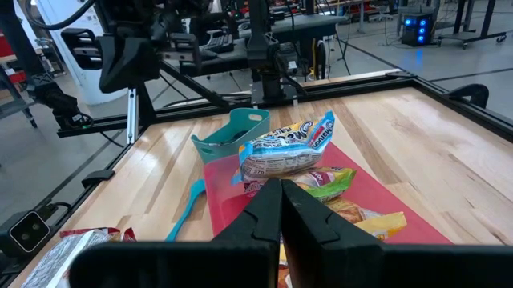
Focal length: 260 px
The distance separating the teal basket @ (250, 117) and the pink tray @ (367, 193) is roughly 33.5 centimeters.
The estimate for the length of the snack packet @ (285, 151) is 11.6 centimeters.
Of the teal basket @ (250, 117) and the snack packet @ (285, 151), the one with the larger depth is the teal basket.
